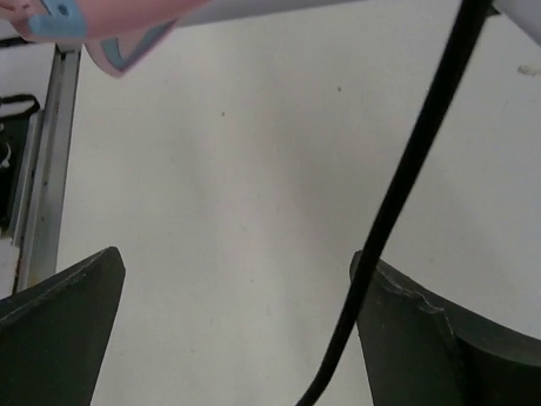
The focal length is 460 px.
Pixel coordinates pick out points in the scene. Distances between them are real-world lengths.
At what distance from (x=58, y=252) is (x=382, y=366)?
0.452 metres

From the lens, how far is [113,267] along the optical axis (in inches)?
5.46

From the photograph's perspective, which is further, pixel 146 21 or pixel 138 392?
pixel 138 392

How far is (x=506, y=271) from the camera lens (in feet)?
1.492

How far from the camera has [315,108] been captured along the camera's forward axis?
0.628 m

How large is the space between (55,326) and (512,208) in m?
0.512

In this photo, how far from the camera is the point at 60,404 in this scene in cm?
9.9

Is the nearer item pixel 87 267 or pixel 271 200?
pixel 87 267

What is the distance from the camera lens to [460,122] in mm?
599

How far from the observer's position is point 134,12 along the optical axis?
180mm

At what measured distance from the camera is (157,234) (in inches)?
19.64

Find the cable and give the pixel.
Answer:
(432, 110)

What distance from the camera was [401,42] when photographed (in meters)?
0.729

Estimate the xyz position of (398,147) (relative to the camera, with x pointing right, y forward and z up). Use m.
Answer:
(0.157, 0.573, 0.068)

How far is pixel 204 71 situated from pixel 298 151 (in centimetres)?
22.7

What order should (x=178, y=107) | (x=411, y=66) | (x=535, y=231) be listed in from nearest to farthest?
1. (x=535, y=231)
2. (x=178, y=107)
3. (x=411, y=66)

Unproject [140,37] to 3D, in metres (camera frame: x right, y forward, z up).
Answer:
(-0.057, 0.202, 0.073)

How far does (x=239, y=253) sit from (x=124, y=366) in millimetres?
155
